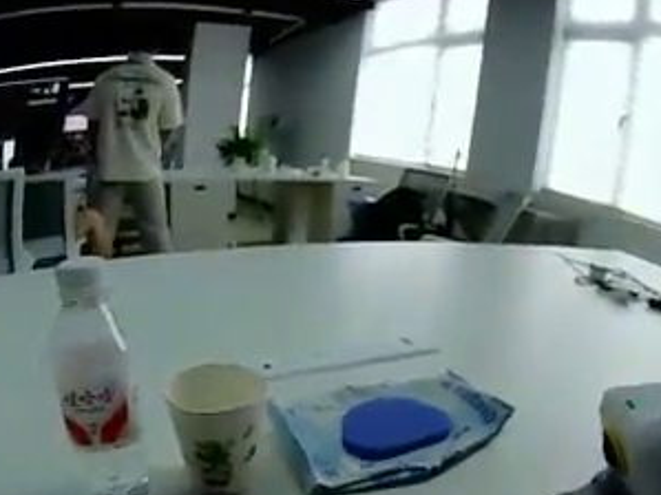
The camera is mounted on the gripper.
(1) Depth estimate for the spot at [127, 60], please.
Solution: 2.32 metres
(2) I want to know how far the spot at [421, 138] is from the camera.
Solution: 3.86 metres
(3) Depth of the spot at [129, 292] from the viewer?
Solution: 0.73 metres
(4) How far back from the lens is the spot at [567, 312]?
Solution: 0.81 metres
